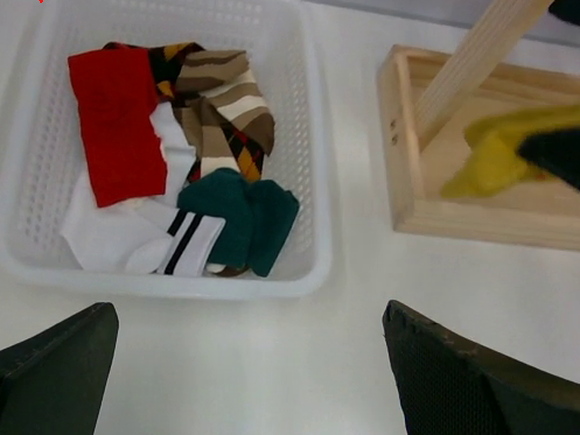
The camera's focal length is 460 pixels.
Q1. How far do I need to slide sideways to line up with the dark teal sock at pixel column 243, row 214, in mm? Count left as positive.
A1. 3

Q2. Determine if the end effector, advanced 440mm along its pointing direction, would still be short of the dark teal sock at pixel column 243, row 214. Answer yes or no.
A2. no

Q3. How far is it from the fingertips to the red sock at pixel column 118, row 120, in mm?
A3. 356

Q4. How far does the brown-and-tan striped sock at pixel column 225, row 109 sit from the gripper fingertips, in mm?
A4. 381

